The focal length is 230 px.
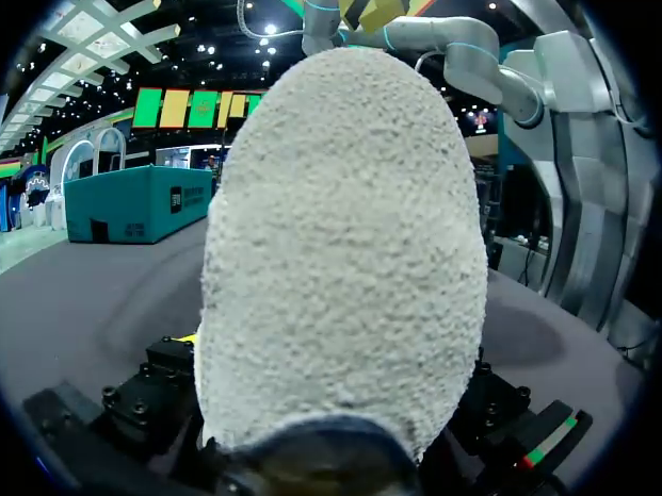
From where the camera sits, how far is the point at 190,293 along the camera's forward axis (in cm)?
18.6

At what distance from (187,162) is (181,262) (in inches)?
204.31

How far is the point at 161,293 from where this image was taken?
0.174m

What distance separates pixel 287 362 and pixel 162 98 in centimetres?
609.0

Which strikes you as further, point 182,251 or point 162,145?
point 162,145

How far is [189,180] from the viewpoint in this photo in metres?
0.444

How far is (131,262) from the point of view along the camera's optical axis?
0.744ft

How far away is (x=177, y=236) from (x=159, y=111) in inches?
221.62

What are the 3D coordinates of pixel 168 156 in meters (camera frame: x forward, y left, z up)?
(3.847, 3.659, 2.083)

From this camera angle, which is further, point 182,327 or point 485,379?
point 182,327

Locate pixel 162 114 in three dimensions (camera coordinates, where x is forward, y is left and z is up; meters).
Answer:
(3.389, 3.823, 3.084)

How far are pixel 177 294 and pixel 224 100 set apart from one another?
545.2cm

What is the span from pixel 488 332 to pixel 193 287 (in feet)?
0.951

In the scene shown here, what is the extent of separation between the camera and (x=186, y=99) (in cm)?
350.5

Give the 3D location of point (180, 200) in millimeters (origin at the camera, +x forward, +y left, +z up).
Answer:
(412, 331, 106)

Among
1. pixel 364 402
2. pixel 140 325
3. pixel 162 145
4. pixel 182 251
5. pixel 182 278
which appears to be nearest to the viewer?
pixel 364 402

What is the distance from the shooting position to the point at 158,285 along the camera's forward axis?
187 mm

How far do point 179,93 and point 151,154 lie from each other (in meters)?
1.589

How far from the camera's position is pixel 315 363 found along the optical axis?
0.041m

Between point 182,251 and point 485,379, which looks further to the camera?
point 182,251

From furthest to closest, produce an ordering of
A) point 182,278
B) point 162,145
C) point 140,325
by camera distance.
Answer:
1. point 162,145
2. point 182,278
3. point 140,325

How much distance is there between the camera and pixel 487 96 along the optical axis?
1.046ft

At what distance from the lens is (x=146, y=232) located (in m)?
0.299
